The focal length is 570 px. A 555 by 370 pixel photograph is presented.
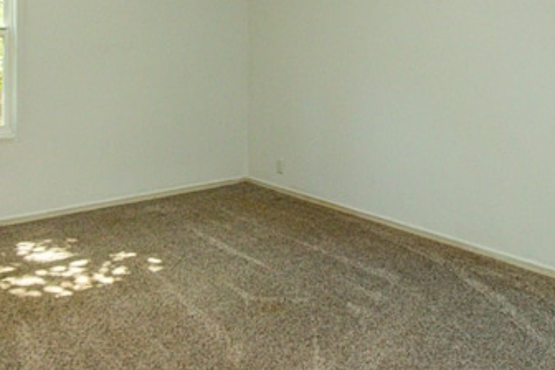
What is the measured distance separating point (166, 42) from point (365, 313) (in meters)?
2.94

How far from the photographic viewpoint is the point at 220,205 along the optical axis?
4.62m

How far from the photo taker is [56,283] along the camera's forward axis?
299 cm

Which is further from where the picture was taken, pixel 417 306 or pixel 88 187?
pixel 88 187

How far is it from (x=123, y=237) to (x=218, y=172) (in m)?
1.61

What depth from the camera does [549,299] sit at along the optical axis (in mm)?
3038

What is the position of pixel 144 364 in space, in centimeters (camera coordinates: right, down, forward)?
(-53, 70, 226)

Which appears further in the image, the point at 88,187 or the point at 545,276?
the point at 88,187

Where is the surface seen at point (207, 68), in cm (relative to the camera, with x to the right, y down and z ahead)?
(-64, -105, 500)

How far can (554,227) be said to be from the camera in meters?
3.33

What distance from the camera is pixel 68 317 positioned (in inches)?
103

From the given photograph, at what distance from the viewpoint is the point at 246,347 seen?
7.99ft

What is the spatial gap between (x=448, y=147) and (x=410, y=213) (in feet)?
1.82

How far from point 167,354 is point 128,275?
0.91m

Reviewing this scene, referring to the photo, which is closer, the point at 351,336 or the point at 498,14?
the point at 351,336

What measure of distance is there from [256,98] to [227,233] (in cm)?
174

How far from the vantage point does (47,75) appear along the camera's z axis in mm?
4004

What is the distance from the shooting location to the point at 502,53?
3.42m

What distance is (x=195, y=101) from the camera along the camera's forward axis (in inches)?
195

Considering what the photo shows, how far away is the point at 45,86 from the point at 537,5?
3253mm

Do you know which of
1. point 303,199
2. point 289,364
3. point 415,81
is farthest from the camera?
point 303,199

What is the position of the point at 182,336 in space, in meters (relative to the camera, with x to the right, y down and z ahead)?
(-0.42, 0.65, 2.50)

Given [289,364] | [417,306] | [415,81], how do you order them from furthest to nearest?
[415,81] > [417,306] > [289,364]
